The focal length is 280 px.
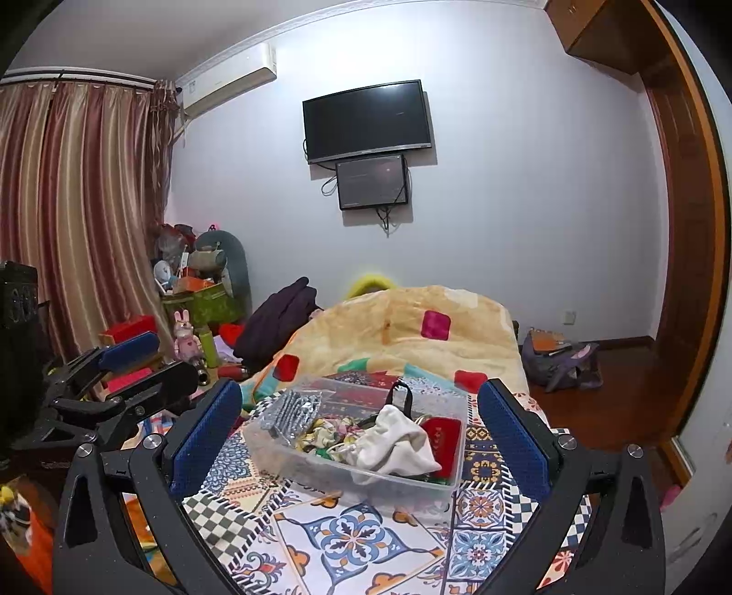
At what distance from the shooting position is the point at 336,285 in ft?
5.90

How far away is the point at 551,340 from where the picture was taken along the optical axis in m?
1.27

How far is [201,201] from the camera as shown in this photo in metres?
1.86

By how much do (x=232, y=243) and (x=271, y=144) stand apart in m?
0.73

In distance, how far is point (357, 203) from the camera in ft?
5.00

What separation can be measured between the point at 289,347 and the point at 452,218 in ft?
3.74

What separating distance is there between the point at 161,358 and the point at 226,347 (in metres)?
0.35

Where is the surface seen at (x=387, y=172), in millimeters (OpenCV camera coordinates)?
(160, -718, 1425)

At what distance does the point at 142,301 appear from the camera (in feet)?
5.02

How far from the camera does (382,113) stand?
4.324 ft

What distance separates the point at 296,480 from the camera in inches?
12.09

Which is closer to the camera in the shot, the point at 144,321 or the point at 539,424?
the point at 539,424

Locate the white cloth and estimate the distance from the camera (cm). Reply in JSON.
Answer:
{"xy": [394, 442], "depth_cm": 27.7}

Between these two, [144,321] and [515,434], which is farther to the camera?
[144,321]

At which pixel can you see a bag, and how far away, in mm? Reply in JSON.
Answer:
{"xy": [558, 362], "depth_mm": 1145}

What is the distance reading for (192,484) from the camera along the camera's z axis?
0.06 metres

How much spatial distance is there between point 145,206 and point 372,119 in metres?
1.79

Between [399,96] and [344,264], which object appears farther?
[344,264]

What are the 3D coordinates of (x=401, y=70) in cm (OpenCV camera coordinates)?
(26.4, -140.1, 125.2)
